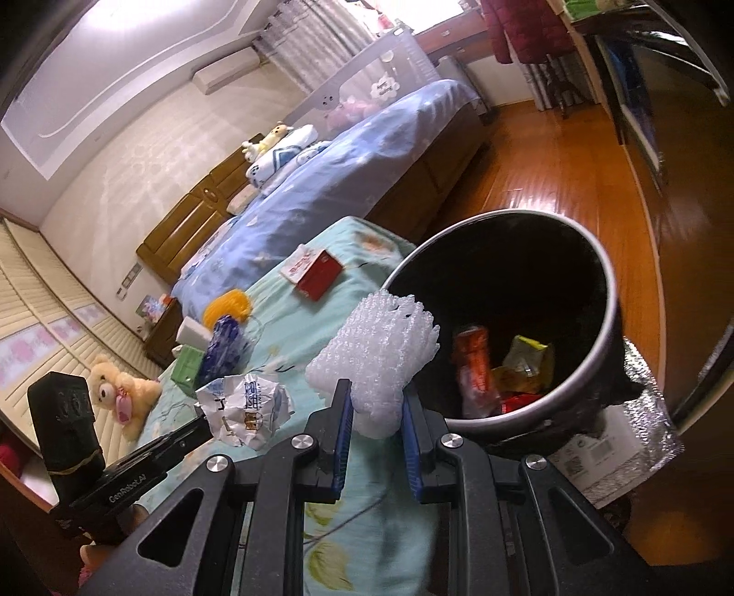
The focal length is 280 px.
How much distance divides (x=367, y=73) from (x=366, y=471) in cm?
211.9

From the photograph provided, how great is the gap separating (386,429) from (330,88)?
7.644 feet

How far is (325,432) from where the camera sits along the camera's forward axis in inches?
3.24

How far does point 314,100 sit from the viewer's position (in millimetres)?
1753

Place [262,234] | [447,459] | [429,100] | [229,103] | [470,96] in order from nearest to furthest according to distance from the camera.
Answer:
[447,459]
[262,234]
[429,100]
[470,96]
[229,103]

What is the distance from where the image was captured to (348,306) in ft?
0.832

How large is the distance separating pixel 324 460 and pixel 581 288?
0.222 metres

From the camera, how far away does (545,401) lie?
116 millimetres

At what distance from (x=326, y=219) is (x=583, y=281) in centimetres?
68.8

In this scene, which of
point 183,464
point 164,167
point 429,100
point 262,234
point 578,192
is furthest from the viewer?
point 164,167

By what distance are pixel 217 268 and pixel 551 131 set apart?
181.3 centimetres

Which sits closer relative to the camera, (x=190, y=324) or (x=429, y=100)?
(x=190, y=324)

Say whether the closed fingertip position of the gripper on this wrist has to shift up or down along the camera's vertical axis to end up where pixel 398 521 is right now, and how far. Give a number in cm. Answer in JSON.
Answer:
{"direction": "down", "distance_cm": 7.6}

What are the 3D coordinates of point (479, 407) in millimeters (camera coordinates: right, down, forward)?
(110, 94, 266)

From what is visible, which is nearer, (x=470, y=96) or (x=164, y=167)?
(x=470, y=96)

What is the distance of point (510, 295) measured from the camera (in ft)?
0.885

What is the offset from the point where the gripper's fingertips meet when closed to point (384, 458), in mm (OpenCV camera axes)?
(6, 48, 25)

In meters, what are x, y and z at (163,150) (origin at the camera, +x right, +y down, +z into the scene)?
(-1.898, -1.499, 1.708)

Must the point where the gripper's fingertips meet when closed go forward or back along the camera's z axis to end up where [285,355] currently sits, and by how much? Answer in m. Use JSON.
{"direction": "forward", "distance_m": 0.128}

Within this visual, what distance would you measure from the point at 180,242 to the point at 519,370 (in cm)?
258.0

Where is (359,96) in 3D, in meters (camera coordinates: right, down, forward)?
(-0.091, -1.569, 1.588)

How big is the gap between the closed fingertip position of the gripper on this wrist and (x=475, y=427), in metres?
0.056

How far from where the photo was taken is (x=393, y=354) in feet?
0.345

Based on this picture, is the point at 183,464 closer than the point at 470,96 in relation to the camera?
Yes

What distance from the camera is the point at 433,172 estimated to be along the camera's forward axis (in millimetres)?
1060

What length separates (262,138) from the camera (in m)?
2.301

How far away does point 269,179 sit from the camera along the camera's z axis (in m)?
1.626
